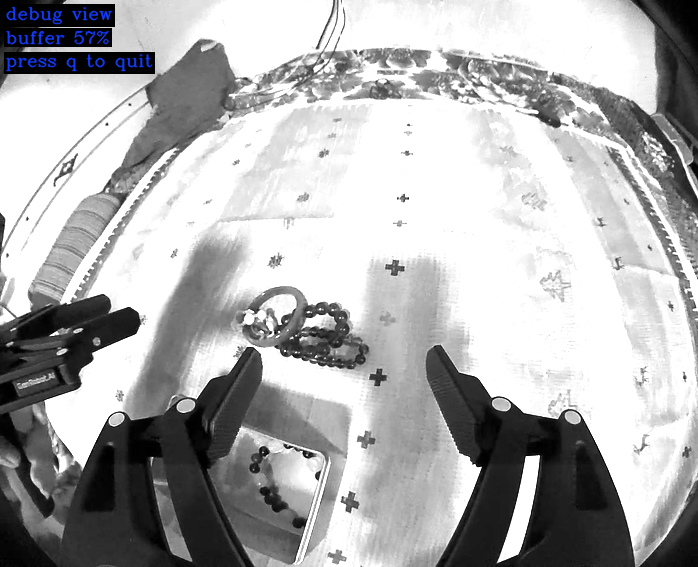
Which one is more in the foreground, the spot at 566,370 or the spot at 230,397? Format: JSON {"result": "spot at 230,397"}
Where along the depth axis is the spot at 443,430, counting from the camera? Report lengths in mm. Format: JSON {"result_mm": 190}
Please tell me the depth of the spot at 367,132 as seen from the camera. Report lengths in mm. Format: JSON {"result_mm": 438}
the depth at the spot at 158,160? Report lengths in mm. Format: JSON {"result_mm": 608}
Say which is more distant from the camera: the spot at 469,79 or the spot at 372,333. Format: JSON {"result": "spot at 469,79"}
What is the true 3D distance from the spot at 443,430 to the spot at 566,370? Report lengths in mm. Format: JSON {"result_mm": 141}
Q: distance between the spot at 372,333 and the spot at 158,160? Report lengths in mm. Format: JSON {"result_mm": 829}
